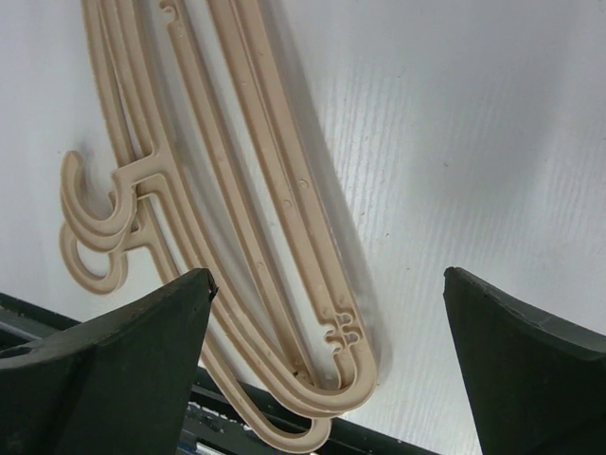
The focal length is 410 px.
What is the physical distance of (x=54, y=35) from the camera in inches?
13.16

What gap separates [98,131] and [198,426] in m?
0.283

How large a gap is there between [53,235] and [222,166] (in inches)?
8.75

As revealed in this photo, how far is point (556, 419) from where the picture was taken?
0.242ft

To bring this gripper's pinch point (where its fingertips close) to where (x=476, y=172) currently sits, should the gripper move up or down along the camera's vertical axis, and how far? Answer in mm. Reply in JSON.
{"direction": "up", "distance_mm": 48}

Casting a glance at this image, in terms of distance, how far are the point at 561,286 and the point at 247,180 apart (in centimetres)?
21.0

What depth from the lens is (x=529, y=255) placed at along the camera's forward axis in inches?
8.94

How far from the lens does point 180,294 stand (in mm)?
121

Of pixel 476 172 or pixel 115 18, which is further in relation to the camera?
pixel 115 18

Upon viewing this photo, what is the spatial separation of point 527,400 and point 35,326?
1.706ft

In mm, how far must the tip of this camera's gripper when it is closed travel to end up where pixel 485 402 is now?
66

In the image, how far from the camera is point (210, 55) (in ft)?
0.908

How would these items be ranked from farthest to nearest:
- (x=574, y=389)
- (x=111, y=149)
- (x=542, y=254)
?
1. (x=111, y=149)
2. (x=542, y=254)
3. (x=574, y=389)

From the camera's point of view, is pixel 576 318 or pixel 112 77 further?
pixel 112 77

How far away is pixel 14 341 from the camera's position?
0.482m

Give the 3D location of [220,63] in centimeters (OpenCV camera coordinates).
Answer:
(-5.5, -10.9, 27.6)

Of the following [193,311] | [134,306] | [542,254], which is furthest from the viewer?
[542,254]

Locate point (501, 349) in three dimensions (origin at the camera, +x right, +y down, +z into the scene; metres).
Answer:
(0.049, 0.030, 0.098)

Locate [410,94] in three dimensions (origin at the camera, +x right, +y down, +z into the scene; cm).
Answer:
(6.2, -7.6, 23.1)

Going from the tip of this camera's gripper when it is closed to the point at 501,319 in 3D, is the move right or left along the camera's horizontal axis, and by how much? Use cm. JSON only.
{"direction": "right", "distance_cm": 4.0}

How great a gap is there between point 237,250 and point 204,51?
0.462 feet

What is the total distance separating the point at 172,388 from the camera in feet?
0.382

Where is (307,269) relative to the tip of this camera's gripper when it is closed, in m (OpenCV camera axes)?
(-0.005, 0.012, 0.139)

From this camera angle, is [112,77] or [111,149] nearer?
[112,77]

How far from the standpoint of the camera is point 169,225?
33.0cm

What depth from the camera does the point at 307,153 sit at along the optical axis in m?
0.269

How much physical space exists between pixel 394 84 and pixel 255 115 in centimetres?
9.3
